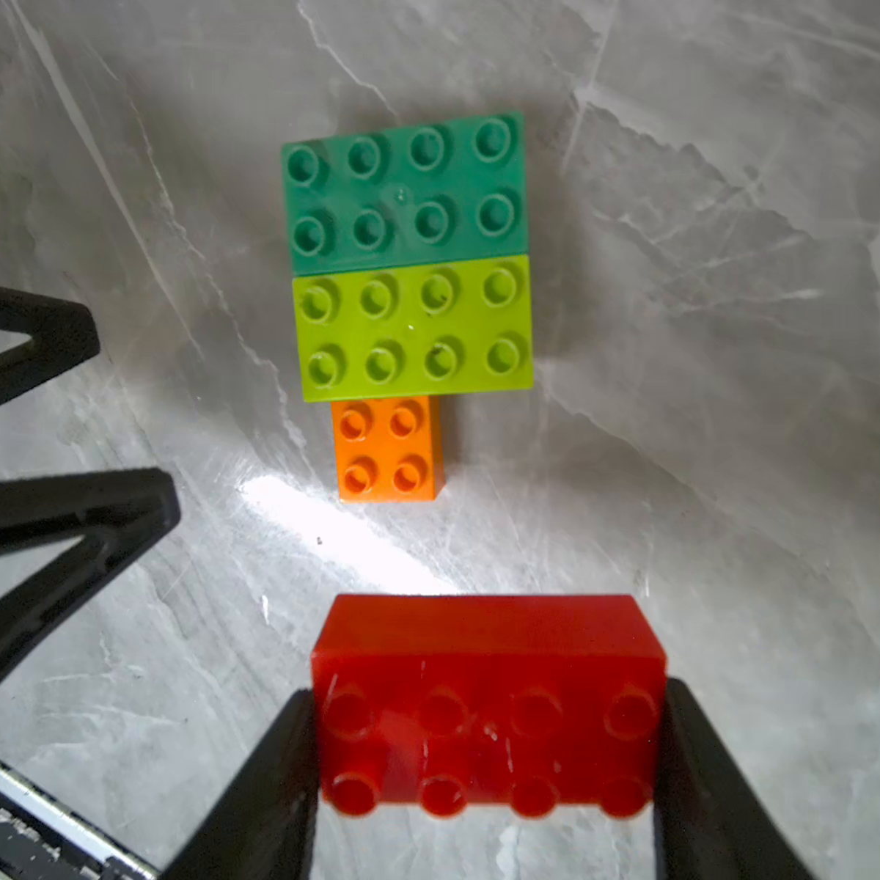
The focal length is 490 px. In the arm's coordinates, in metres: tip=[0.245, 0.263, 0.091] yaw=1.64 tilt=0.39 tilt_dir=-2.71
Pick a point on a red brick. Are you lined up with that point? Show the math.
Red brick: at (486, 702)
Spot straight below the gripper: (455, 720)
Gap right in the picture ≈ 0.007 m
Gap up in the picture ≈ 0.009 m
Picture right, in the arm's axes = (cos(yaw), sin(yaw)) = (cos(1.64), sin(1.64)) = (-0.069, 0.998)
Picture up, in the arm's axes = (-sin(yaw), cos(yaw)) = (-0.998, -0.069)
Move = gap right × picture right + gap up × picture up = 0.007 × (-0.069, 0.998) + 0.009 × (-0.998, -0.069) = (-0.009, 0.006) m
New position = tip + move = (0.245, 0.263) + (-0.009, 0.006) = (0.236, 0.269) m
Length of the move = √((-0.009)² + 0.006²) = 0.011 m
Lined up (within 0.02 m)? 0.011 < 0.02, so yes
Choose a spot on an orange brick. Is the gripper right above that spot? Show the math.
Orange brick: at (389, 449)
Spot straight below the gripper: (455, 720)
Gap right in the picture ≈ -0.030 m
Gap up in the picture ≈ 0.041 m
Picture right, in the arm's axes = (cos(yaw), sin(yaw)) = (cos(1.64), sin(1.64)) = (-0.069, 0.998)
Picture up, in the arm's axes = (-sin(yaw), cos(yaw)) = (-0.998, -0.069)
Move = gap right × picture right + gap up × picture up = -0.030 × (-0.069, 0.998) + 0.041 × (-0.998, -0.069) = (-0.039, -0.033) m
New position = tip + move = (0.245, 0.263) + (-0.039, -0.033) = (0.206, 0.230) m
Length of the move = √((-0.039)² + (-0.033)²) = 0.051 m
Lined up (within 0.02 m)? 0.051 ≥ 0.02, so no
